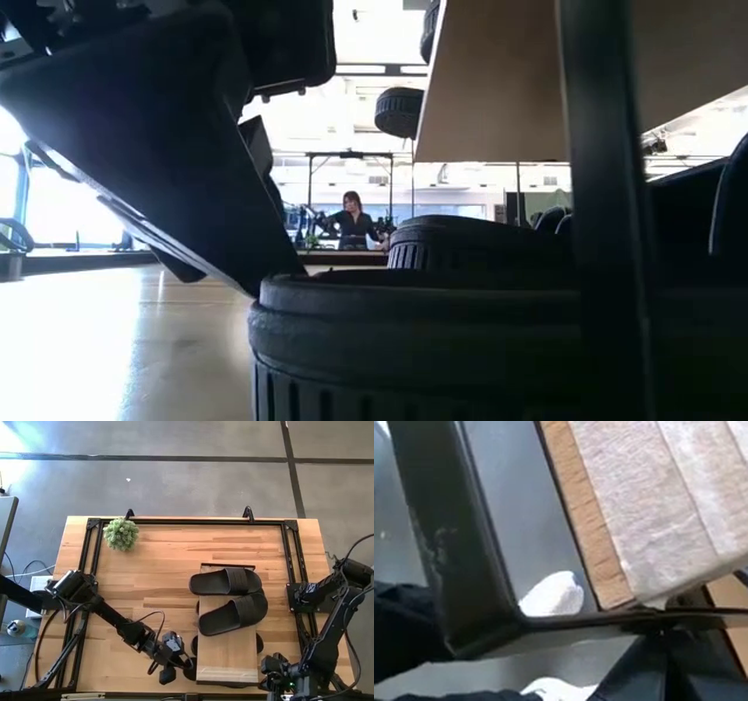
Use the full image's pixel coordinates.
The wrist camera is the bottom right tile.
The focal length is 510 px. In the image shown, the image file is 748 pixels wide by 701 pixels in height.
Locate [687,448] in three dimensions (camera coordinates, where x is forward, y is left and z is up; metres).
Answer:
(0.093, -0.024, 0.021)

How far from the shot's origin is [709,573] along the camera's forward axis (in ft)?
0.292

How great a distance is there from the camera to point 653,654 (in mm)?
88

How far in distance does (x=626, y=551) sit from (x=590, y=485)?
0.053 feet

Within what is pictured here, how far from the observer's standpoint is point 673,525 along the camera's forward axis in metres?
0.093

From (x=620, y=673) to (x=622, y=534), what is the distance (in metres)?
0.029

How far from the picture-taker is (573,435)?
106mm

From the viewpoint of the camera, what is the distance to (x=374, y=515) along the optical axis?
179.3cm

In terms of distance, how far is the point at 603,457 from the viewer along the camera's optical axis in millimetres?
102

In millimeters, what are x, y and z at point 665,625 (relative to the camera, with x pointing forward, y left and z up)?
(100, -21, -13)

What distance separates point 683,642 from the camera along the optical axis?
94mm

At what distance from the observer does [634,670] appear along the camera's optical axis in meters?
0.081
